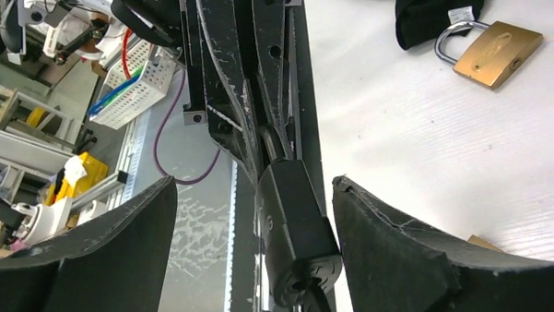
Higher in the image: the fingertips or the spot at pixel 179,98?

The spot at pixel 179,98.

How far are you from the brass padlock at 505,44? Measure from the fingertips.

Approximately 350 millimeters.

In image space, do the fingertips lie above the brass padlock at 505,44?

No.

